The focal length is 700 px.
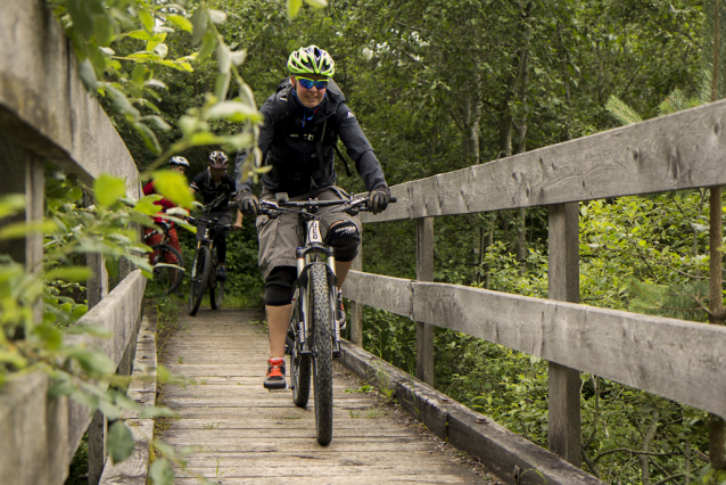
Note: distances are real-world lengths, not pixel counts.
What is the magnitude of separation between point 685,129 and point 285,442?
91.1 inches

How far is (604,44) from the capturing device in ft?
41.2

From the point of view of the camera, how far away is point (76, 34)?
1.07 metres

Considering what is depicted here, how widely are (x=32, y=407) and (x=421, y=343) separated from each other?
330cm

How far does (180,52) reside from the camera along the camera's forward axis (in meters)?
15.3

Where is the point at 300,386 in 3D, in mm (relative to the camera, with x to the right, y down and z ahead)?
(-346, 802, 3902)

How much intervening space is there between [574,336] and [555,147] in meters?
0.70

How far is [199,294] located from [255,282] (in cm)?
575

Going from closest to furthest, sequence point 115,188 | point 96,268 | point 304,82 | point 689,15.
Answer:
point 115,188 < point 96,268 < point 304,82 < point 689,15

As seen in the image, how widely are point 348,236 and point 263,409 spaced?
115 cm

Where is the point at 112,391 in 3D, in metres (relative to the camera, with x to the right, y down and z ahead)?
(-0.36, 0.21, 1.01)

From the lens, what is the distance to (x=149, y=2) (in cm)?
150

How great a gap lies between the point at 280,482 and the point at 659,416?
1.57 m

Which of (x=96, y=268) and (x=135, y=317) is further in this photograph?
(x=135, y=317)

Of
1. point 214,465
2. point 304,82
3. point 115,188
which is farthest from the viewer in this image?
point 304,82

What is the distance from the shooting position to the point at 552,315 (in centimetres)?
251

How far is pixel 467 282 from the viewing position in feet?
42.4

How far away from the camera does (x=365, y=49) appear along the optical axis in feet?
43.2

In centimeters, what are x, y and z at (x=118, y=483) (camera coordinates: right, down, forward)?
(-76, 75, 217)

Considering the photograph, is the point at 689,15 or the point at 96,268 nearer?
the point at 96,268

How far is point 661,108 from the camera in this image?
2244mm

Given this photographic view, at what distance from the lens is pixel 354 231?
380 cm

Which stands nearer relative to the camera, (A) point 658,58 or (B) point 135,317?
(B) point 135,317
